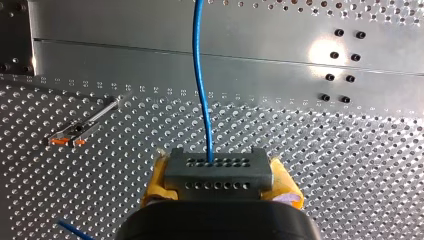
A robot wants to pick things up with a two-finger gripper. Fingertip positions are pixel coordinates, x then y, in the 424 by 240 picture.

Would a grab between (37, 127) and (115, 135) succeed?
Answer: Yes

